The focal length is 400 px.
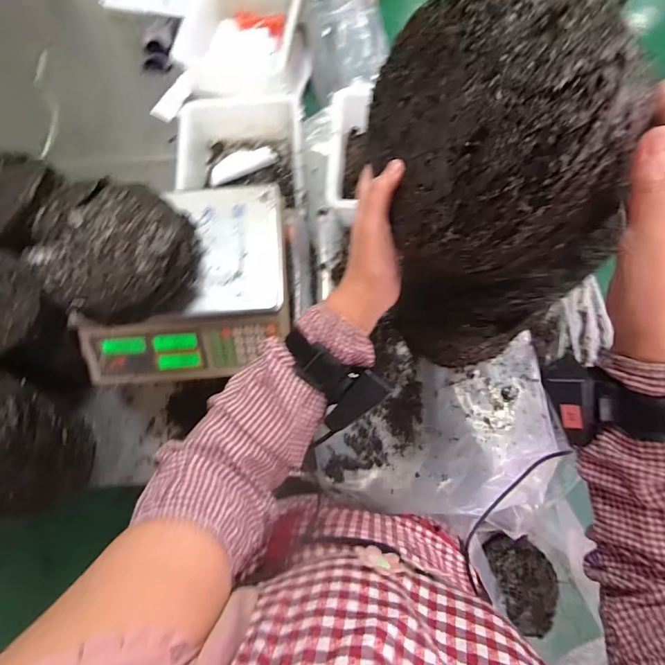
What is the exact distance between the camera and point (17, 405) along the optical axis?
60.4 cm

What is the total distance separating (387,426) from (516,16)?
1.771ft

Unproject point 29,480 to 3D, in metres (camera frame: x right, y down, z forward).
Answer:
(-0.499, 0.244, 0.652)

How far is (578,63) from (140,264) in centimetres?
51.7

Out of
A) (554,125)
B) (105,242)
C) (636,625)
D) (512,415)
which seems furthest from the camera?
(512,415)

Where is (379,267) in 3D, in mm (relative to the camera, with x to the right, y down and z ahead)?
(41, -57, 344)

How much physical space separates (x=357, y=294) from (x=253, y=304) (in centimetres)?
29.4

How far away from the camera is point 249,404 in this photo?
0.347m

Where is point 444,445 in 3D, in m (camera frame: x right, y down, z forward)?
(0.179, 0.181, 0.632)

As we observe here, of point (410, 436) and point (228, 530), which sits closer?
point (228, 530)

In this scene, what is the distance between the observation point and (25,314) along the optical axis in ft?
2.230

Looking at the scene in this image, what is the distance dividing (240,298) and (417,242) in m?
0.364

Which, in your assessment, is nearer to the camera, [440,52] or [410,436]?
[440,52]

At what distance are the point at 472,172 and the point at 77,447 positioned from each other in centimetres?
81.4

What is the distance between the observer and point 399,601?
276 mm

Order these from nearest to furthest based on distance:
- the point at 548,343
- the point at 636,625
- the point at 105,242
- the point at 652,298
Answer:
the point at 652,298 → the point at 636,625 → the point at 105,242 → the point at 548,343

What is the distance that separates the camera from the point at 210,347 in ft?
2.102

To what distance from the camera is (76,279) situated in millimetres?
539

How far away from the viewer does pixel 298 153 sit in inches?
34.68

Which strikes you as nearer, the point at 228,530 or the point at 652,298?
the point at 652,298

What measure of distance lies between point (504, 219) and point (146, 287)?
1.504ft

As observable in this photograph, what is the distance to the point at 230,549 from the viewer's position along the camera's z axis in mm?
300

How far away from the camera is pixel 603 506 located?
0.319 meters
